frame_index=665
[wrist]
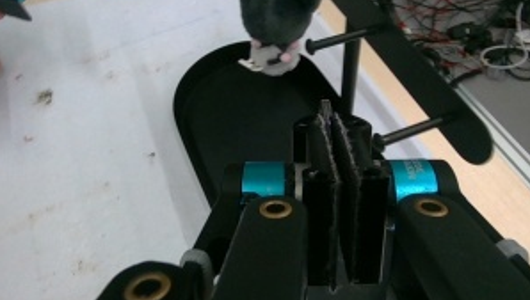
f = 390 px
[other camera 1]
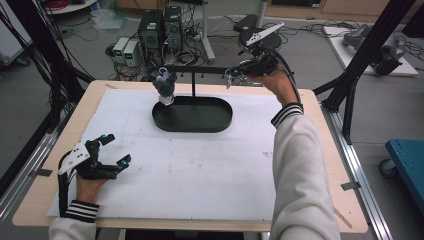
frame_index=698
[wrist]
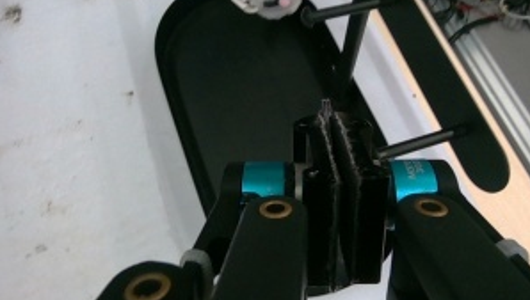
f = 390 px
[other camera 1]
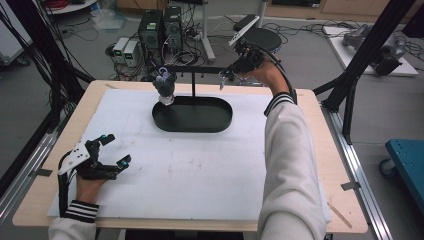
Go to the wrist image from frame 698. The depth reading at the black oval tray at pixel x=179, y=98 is 13.9 in.
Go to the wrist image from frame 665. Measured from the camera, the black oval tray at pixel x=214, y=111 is 16.2 in away.
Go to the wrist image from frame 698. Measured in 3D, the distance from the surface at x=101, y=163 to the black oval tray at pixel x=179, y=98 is 3.4 in.
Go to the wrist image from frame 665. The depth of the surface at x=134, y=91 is 17.2 in.
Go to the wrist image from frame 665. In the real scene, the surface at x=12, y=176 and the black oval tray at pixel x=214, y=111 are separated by 8.0 in, point to point.
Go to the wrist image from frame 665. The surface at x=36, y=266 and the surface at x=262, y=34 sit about 10.9 in from each other.
